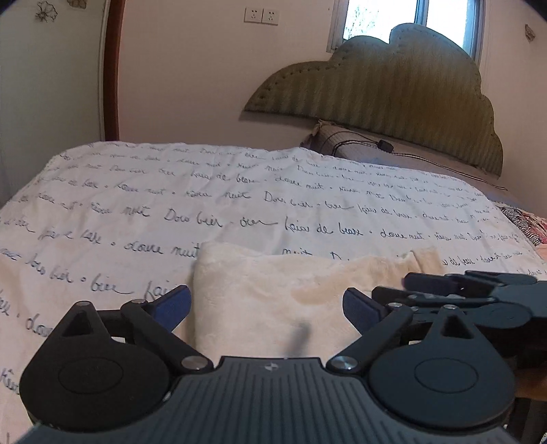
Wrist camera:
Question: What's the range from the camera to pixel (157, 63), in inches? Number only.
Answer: 40.7

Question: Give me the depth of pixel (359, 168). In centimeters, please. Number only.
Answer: 62.9

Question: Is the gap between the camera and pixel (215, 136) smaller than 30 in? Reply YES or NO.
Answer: NO

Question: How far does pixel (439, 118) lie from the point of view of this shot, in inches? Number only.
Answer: 50.0

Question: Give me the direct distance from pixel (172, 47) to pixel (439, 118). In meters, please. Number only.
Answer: 1.633

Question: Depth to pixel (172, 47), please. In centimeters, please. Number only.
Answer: 99.5

